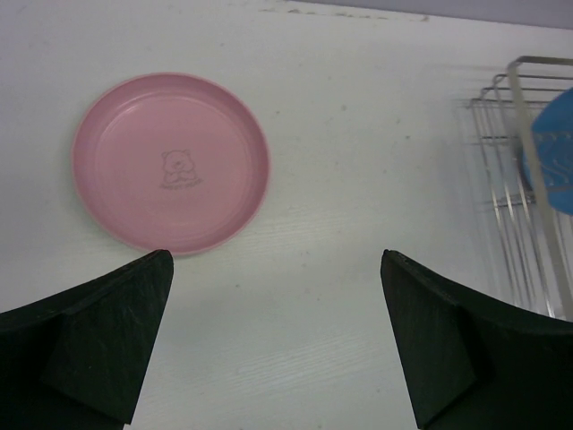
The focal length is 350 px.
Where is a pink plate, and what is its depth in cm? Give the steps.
Location: (171, 161)
Edge pixels: (72, 163), (269, 163)
Apparent size = 269 − 72 = 197 px
True size ≈ 20.0 cm
Distance = focal length × true size ÷ apparent size = 350 × 20.0 ÷ 197 = 35.5 cm
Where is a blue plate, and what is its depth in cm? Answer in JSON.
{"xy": [550, 148], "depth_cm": 53.0}
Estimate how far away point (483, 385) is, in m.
0.073
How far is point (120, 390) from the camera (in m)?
0.106
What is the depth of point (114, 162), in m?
0.365
